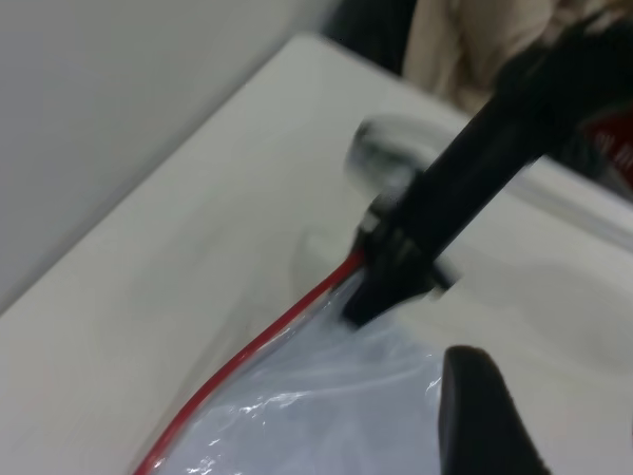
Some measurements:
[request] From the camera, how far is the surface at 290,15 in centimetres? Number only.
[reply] 74.9
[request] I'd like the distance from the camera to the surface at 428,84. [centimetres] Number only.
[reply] 100.8
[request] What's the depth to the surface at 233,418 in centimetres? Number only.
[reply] 48.7
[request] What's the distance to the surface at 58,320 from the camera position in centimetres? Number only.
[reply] 51.1
